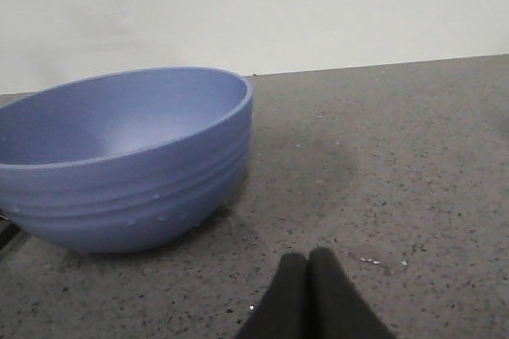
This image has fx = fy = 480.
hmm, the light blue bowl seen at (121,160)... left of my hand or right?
left
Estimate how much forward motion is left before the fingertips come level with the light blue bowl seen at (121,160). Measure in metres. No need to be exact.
0.09 m
